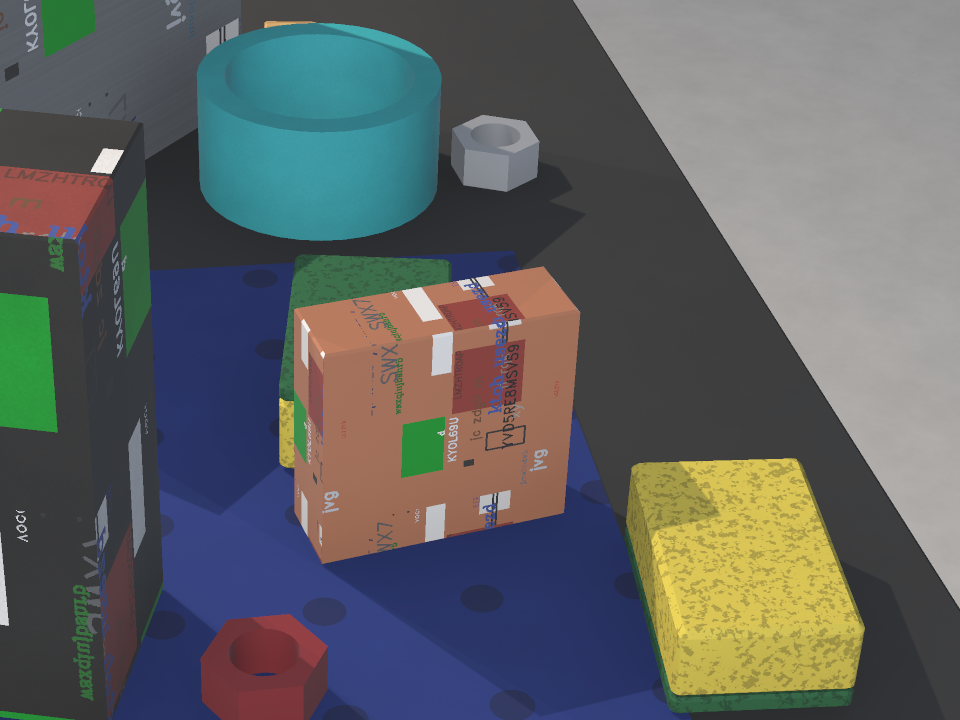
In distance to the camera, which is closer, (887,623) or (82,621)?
(82,621)

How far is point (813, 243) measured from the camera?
242.1 centimetres

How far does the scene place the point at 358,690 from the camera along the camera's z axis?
0.660 metres

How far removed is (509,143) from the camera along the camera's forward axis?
93.5cm

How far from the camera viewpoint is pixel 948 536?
78.56 inches

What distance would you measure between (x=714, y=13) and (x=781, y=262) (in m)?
0.630

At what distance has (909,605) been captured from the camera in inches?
27.80

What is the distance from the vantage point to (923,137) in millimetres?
2641

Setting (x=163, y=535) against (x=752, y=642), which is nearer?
(x=752, y=642)

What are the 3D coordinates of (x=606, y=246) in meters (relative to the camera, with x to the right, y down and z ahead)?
(0.050, -0.045, 0.885)

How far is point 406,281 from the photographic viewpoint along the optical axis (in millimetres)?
789

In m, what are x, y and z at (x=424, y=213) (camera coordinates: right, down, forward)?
(-0.022, -0.059, 0.900)

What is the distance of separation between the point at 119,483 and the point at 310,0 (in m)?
0.490

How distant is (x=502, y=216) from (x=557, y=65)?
143 mm

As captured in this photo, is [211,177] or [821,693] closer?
[821,693]

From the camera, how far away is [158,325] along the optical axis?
2.693ft

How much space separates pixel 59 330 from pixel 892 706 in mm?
274
